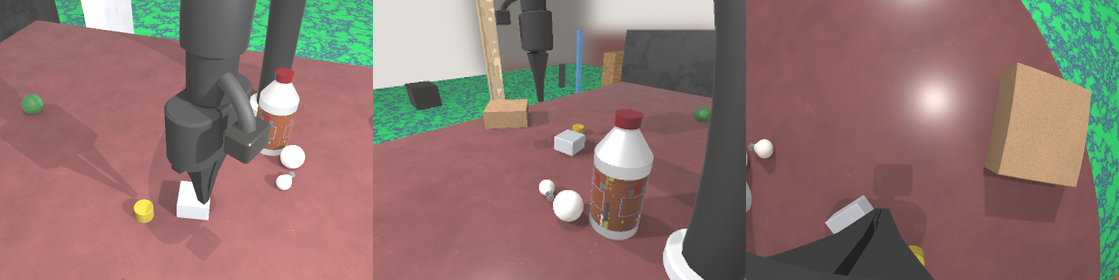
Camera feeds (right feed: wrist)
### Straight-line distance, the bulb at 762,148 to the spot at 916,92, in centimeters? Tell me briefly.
Taking depth into account, the bulb at 762,148 and the spot at 916,92 are 20.8 centimeters apart.

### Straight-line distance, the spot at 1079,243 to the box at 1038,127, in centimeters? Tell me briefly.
Taking depth into account, the spot at 1079,243 and the box at 1038,127 are 23.8 centimeters apart.

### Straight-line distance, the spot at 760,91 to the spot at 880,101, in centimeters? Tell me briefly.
Taking depth into account, the spot at 760,91 and the spot at 880,101 are 18.4 centimeters apart.

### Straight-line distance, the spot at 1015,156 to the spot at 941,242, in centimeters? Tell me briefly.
Taking depth into account, the spot at 1015,156 and the spot at 941,242 are 14.2 centimeters apart.

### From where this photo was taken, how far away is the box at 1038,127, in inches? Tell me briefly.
Seen from the camera, the box at 1038,127 lies at a depth of 8.1 inches.

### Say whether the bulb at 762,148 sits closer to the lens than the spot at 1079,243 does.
Yes.

